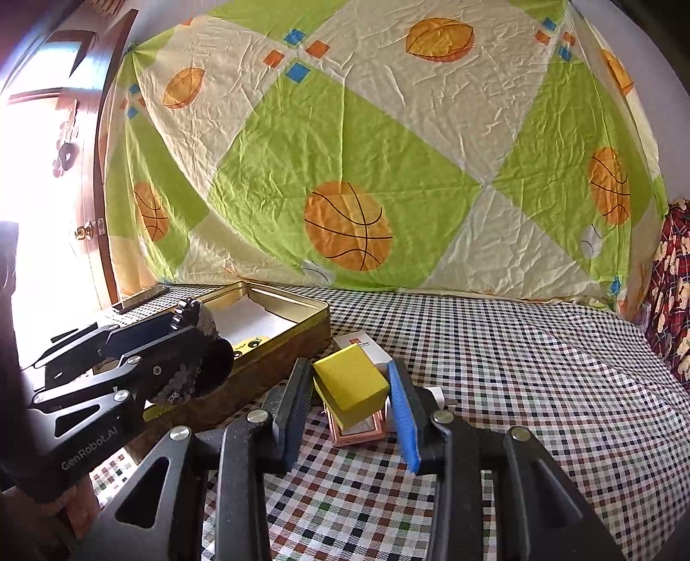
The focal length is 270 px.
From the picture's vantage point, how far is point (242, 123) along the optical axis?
40.0 cm

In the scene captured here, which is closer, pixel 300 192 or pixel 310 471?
pixel 310 471

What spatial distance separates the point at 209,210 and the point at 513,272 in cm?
62.2

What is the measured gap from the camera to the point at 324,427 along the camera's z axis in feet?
0.678

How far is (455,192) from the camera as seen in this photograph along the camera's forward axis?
384mm

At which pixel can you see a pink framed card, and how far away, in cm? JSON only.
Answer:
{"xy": [357, 431], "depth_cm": 18.2}

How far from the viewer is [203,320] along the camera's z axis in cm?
14.2

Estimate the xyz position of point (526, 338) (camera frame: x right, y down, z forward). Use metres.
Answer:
(0.257, 0.060, 0.316)

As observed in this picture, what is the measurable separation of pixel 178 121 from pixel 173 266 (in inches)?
14.00

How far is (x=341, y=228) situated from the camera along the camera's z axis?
0.445 metres

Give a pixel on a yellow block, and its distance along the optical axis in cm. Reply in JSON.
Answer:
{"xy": [349, 383], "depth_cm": 10.9}

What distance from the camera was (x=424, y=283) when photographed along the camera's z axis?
458mm

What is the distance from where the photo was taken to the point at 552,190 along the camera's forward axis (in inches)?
13.22

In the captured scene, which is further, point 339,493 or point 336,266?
point 336,266

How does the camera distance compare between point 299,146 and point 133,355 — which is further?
point 299,146

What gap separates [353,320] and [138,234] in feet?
2.113

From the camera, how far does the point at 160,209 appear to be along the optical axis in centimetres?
50.9

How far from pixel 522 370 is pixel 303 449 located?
0.825ft

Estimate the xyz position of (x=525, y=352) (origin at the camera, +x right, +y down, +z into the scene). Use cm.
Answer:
(23.4, 7.3, 28.8)

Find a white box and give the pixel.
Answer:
[357, 345]
